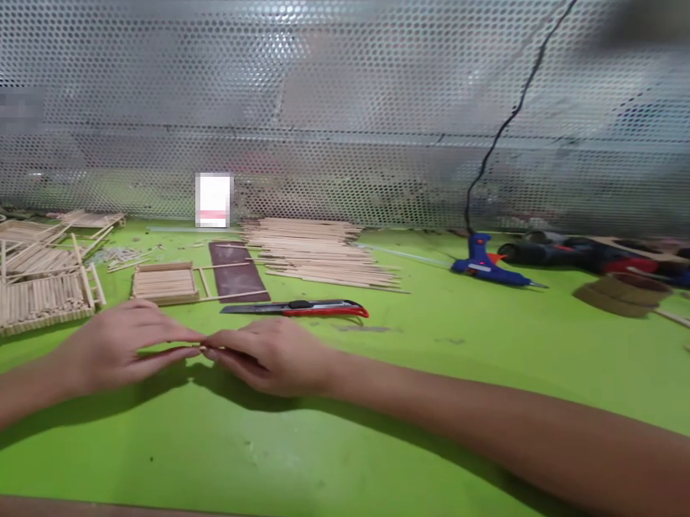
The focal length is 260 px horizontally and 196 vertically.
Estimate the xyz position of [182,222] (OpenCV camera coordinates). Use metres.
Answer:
(-0.368, -0.115, 0.553)

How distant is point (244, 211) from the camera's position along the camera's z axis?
27.81 inches

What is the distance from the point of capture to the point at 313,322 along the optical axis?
0.382 metres

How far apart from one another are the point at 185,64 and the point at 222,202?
0.769 meters

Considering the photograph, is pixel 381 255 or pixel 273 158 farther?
pixel 273 158

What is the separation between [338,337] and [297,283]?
13.0cm

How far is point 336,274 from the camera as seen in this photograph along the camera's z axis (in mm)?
506

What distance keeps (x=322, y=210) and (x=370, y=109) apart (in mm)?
362

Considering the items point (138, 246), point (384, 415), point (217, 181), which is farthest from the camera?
point (217, 181)

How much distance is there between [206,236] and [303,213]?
0.305m

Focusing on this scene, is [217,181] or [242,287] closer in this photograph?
[242,287]

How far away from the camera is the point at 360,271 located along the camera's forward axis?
538 millimetres

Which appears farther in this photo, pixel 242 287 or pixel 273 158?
pixel 273 158

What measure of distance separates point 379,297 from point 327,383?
0.245 meters

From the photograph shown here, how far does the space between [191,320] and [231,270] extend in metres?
0.148

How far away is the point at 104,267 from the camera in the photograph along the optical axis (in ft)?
1.088

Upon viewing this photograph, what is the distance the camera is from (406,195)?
0.813 meters

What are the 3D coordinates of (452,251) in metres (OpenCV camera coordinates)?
(0.211, -0.023, 0.741)

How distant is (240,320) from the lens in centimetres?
33.4

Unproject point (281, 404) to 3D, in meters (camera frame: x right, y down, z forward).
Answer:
(-0.057, 0.182, 0.258)

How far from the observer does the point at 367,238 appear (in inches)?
27.69

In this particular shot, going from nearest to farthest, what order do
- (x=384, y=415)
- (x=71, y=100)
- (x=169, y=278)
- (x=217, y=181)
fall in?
(x=384, y=415)
(x=169, y=278)
(x=217, y=181)
(x=71, y=100)

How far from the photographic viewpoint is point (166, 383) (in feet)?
0.742
